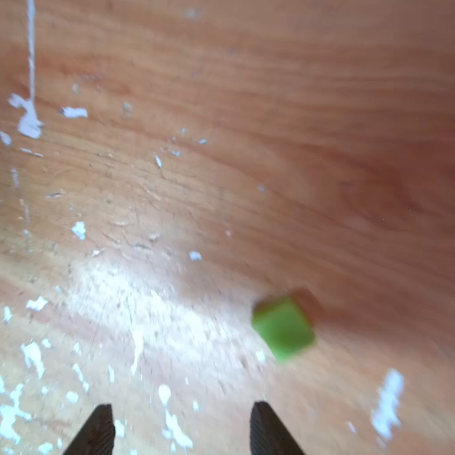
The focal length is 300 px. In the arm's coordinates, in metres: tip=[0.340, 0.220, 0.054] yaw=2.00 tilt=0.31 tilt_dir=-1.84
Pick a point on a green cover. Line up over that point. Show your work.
Green cover: pixel (284, 329)
Going straight down, the gripper lands at: (205, 353)
Offset right in the image ≈ 0.030 m
Offset up in the image ≈ 0.019 m
Image right, in the arm's axes = (cos(yaw), sin(yaw)) = (cos(2.00), sin(2.00)) = (-0.416, 0.909)
Image up, in the arm's axes = (-sin(yaw), cos(yaw)) = (-0.909, -0.416)
Move = offset right × image right + offset up × image up = 0.030 × (-0.416, 0.909) + 0.019 × (-0.909, -0.416) = (-0.030, 0.019) m
New position = tip + move = (0.340, 0.220) + (-0.030, 0.019) = (0.310, 0.239) m
Length of the move = √((-0.030)² + 0.019²) = 0.036 m
Lined up already (within 0.02 m)? 0.036 ≥ 0.02, so no
